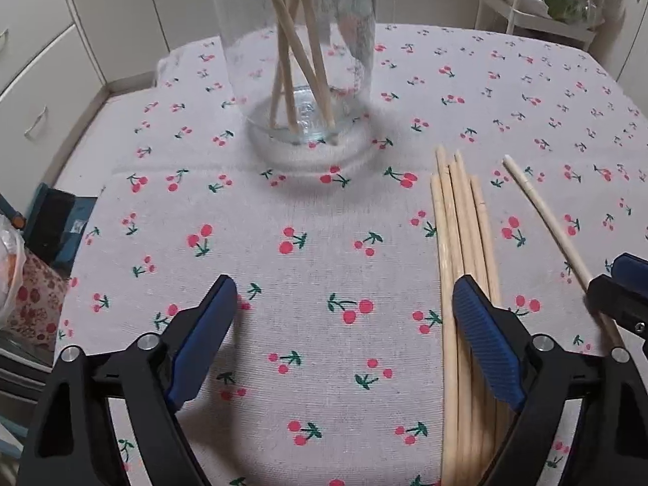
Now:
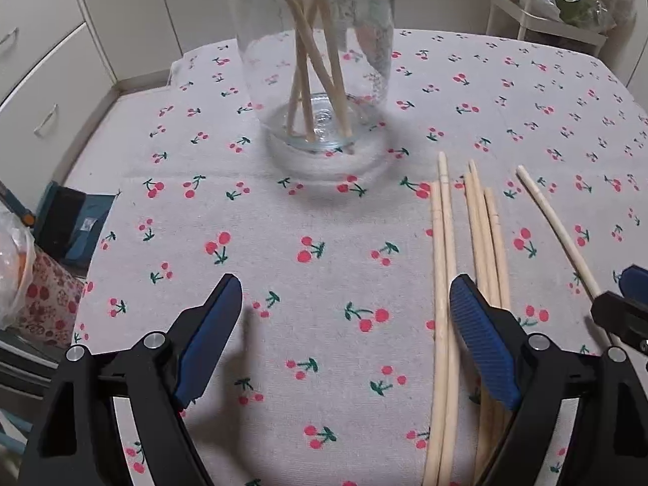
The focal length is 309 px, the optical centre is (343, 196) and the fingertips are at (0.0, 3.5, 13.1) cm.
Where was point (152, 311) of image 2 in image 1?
[135, 305]
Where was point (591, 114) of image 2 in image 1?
[579, 105]
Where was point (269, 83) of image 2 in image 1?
[253, 77]
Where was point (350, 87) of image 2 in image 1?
[334, 79]
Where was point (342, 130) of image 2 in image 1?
[325, 121]
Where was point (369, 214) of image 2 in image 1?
[352, 205]
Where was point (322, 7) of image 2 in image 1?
out of view
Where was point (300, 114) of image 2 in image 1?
[282, 106]
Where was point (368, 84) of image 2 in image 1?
[352, 76]
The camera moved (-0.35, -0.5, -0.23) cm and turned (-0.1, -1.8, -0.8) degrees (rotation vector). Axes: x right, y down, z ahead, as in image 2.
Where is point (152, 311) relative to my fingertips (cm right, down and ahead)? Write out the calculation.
In image 1: (135, 305)
Lens distortion: too large to triangulate
Depth by eye ≈ 12.2 cm
Right of the camera ≈ -9.3 cm
Down from the camera ≈ 5.6 cm
From the fingertips = (right, down, depth) - fingertips = (-9.3, 5.6, 12.2) - (0.0, 3.5, 13.1) = (-9.3, 2.1, -0.9) cm
If I closed now, would that point be between the fingertips? no
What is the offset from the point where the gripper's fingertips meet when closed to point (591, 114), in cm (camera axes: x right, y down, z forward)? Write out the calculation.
In image 1: (579, 105)
Lens distortion: too large to triangulate
Depth by eye ≈ 20.8 cm
Right of the camera ≈ 22.8 cm
Down from the camera ≈ -7.6 cm
From the fingertips = (right, down, depth) - fingertips = (22.8, -7.6, 20.8) - (0.0, 3.5, 13.1) = (22.8, -11.1, 7.7) cm
If I closed now, would that point be between the fingertips? no
